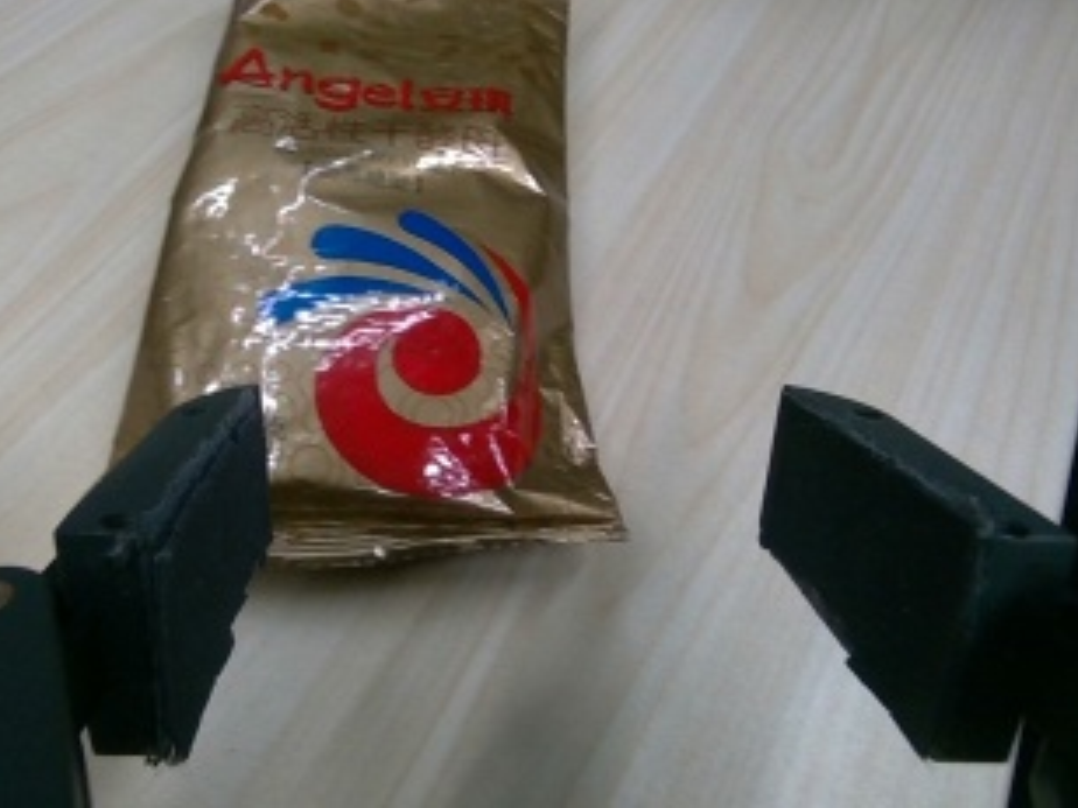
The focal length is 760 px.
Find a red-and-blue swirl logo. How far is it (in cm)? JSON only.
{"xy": [428, 459], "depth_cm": 13.4}
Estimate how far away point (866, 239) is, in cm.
18.8
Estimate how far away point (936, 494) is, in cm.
7.0
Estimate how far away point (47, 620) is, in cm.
6.1
